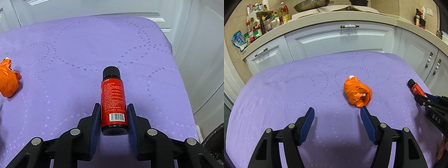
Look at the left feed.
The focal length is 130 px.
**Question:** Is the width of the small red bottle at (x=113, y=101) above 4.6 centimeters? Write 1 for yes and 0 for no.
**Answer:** 0

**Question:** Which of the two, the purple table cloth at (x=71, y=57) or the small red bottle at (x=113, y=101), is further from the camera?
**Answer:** The purple table cloth.

